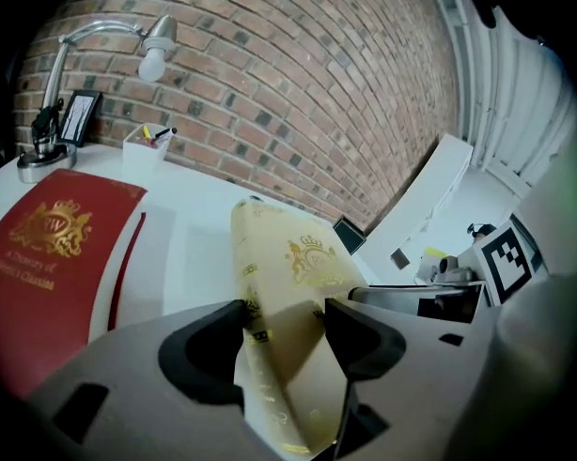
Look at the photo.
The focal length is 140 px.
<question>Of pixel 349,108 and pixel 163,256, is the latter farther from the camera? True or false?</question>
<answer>false</answer>
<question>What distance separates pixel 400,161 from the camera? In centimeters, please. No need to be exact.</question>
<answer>76cm</answer>
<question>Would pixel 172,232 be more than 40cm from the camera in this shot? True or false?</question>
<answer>false</answer>
